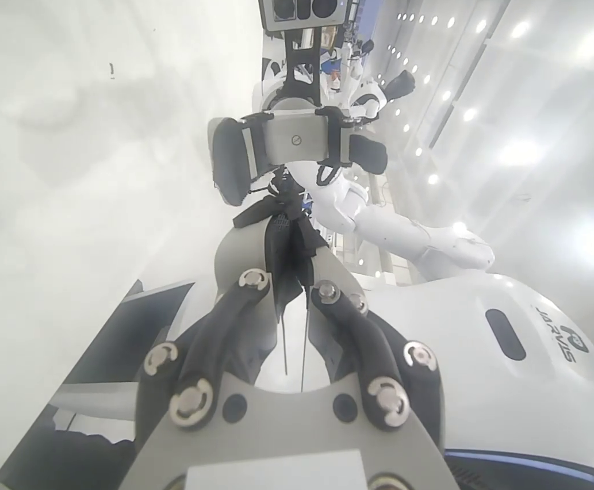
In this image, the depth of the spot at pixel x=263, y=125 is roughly 20 centimeters.
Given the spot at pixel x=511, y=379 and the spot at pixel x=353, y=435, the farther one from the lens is the spot at pixel x=511, y=379.
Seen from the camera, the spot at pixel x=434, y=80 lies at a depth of 547 centimeters.
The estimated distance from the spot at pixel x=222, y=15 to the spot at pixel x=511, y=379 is 63 centimeters.
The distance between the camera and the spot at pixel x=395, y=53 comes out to 572 centimeters.
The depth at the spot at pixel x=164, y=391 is 7 centimeters.
